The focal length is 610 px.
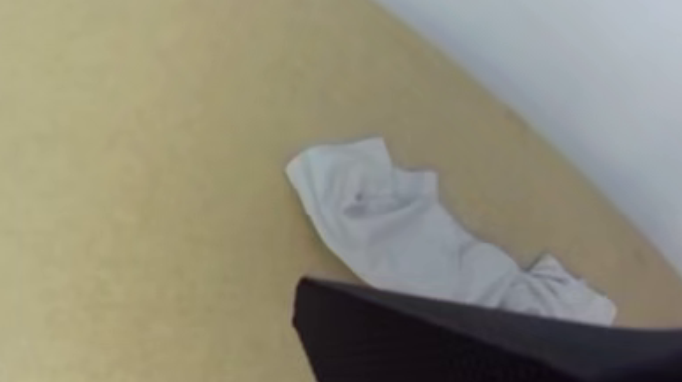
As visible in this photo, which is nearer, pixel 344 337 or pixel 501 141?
pixel 344 337

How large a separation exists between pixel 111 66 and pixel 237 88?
0.320 feet

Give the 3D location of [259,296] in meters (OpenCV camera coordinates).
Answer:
(-0.052, 0.070, 0.400)

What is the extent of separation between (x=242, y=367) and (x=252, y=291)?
51 millimetres

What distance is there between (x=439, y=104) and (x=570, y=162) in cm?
24.4

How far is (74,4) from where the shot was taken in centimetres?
38.5

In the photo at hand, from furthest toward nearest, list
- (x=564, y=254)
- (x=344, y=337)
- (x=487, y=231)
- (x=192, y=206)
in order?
(x=564, y=254) > (x=487, y=231) > (x=192, y=206) > (x=344, y=337)

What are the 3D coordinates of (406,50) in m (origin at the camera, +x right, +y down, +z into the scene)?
(0.069, -0.135, 0.593)

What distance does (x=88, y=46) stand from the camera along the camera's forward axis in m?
0.382

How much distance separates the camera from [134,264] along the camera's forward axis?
35.3 centimetres

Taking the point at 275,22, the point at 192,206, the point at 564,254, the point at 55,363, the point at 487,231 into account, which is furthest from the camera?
the point at 564,254

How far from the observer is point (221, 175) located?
0.413 metres

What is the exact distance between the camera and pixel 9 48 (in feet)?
1.132

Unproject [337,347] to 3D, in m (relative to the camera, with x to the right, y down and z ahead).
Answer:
(0.000, 0.027, 0.103)

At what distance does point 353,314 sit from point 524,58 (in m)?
0.608

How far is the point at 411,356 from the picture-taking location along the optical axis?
0.269 feet

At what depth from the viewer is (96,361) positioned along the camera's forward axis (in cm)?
31.9

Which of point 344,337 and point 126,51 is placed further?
point 126,51

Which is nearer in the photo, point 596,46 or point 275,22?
point 275,22

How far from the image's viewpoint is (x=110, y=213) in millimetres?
354

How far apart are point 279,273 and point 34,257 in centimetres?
16.6

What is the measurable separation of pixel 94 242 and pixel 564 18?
1.654 ft

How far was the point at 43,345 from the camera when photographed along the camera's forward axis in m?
0.303
